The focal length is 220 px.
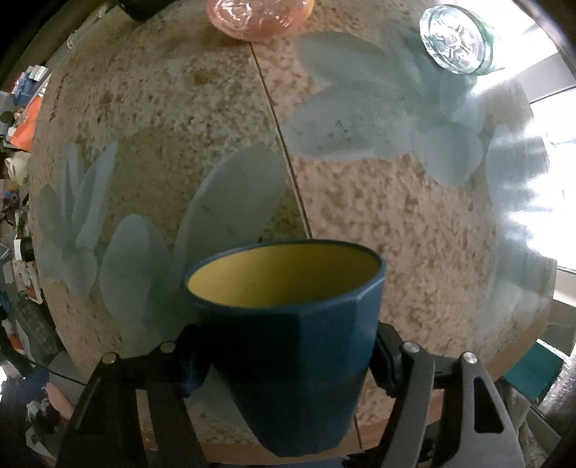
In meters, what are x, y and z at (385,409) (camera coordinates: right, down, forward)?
(0.082, 0.140, 0.138)

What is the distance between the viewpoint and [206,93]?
0.359ft

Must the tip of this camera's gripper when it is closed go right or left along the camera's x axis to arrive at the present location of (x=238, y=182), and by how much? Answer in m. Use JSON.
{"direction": "left", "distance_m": 0.030}

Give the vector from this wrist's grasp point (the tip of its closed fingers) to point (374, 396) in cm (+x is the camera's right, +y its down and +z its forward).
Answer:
(6.5, 8.3, 0.6)

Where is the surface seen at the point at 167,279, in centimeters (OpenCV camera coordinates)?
(-7.9, 2.2, 12.5)

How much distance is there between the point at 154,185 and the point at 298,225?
9.5cm

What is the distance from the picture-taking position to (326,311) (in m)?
0.05

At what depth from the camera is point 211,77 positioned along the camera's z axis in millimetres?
108

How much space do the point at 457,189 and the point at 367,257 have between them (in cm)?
9.8

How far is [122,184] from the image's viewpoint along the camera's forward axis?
0.386ft

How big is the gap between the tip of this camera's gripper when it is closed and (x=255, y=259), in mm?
45

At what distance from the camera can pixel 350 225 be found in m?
0.12

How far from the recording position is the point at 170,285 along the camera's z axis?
0.13m

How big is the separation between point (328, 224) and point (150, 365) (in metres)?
0.11

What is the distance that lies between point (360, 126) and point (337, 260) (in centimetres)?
8.1

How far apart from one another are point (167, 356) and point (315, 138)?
0.422ft

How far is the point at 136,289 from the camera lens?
12.7cm

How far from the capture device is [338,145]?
11.4cm

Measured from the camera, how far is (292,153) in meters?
0.12

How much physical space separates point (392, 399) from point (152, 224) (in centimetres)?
22.3

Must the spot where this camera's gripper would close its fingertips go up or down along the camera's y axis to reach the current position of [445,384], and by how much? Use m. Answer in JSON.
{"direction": "down", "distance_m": 0.017}

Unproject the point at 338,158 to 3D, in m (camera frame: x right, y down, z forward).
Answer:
(0.027, -0.049, 0.115)
